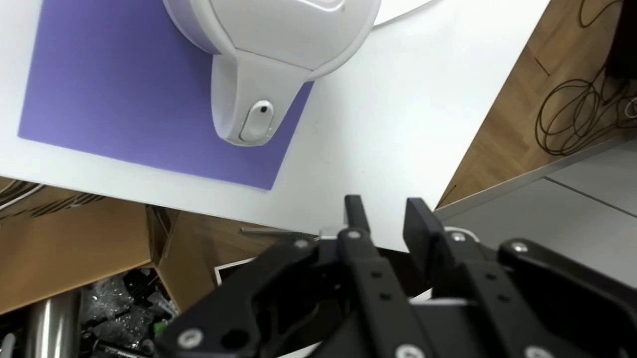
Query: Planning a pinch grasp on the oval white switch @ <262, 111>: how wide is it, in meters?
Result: 0.016
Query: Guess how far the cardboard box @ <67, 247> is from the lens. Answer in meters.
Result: 0.741
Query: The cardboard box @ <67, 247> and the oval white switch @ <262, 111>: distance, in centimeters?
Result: 71.4
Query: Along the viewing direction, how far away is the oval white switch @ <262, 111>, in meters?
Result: 0.239
